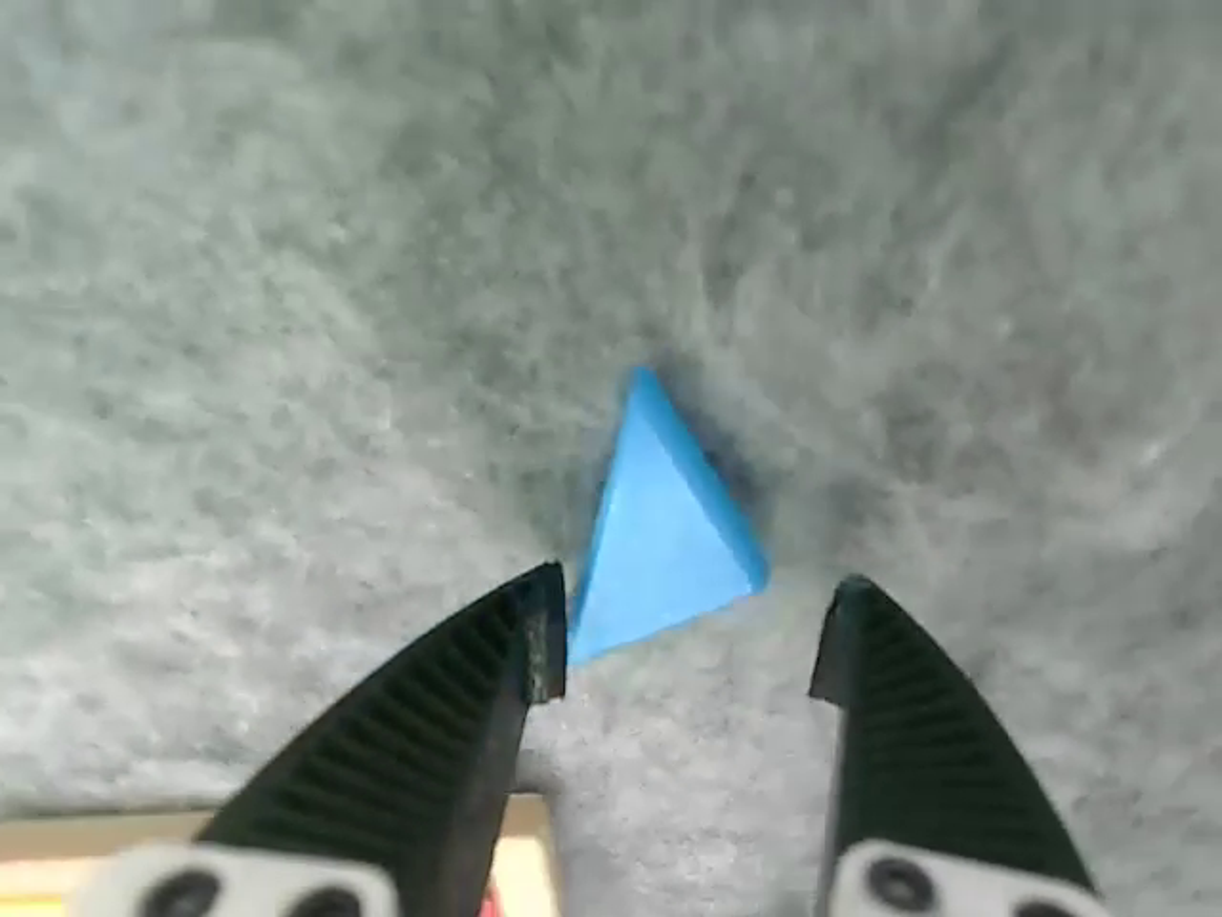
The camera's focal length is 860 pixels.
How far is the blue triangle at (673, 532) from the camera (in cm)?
11.9
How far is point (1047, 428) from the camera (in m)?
0.113
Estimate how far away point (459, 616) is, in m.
0.111
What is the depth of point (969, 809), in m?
0.082
